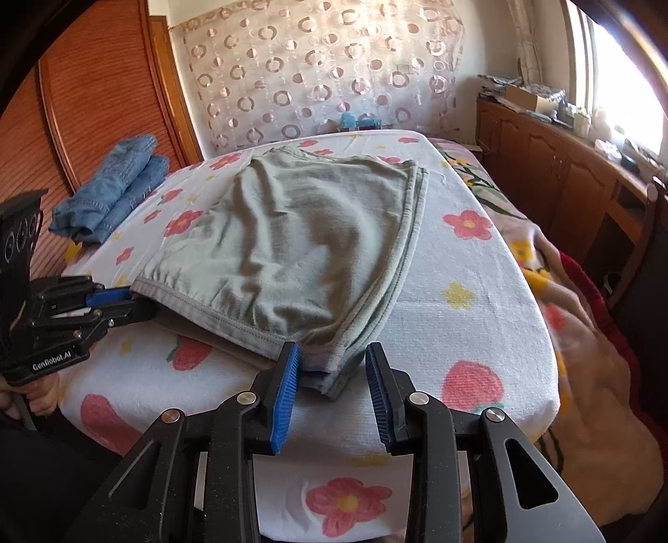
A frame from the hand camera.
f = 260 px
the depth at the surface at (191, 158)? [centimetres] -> The camera is 135.2 cm from the surface at (191, 158).
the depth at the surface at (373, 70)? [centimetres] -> It's 154.1 cm away.
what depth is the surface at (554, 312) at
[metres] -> About 0.406 m from the camera.
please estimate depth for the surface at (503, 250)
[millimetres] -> It's about 180 mm away.
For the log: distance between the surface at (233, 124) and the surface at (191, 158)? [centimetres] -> About 90.8 cm apart.
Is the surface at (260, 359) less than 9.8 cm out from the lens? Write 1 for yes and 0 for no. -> 0
